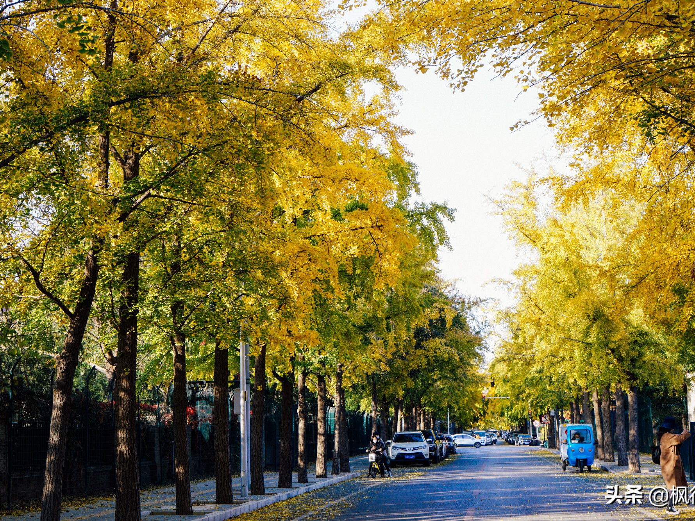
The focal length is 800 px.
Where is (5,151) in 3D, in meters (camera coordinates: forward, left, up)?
(9.74, 4.21, 1.34)

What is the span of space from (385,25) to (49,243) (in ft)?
19.6

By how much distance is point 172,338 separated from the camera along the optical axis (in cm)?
1600

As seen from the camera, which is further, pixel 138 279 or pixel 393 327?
pixel 393 327

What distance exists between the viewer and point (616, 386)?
3044 centimetres

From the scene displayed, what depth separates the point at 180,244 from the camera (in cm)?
1497

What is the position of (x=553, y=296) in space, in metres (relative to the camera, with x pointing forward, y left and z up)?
(28.86, -7.43, -1.30)

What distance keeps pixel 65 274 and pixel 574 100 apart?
8581 millimetres

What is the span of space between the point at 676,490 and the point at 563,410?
60197 mm

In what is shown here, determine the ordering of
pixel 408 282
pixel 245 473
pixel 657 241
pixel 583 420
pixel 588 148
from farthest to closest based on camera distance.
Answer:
pixel 583 420
pixel 408 282
pixel 245 473
pixel 657 241
pixel 588 148

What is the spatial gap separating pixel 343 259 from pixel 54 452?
8.29 m

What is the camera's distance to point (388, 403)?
4520 cm

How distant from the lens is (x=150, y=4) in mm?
12566

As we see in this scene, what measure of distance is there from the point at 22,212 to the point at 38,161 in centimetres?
111

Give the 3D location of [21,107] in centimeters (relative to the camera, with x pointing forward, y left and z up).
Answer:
(1008, 416, 194)

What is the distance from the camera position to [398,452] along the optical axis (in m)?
41.6

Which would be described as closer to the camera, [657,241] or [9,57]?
[9,57]

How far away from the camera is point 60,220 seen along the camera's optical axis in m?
11.7

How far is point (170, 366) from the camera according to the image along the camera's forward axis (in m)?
21.2

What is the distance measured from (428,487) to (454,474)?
327 inches

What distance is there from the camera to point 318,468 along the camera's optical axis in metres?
28.5

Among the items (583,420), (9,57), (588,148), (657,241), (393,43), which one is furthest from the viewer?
(583,420)

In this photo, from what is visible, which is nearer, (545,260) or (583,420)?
(545,260)
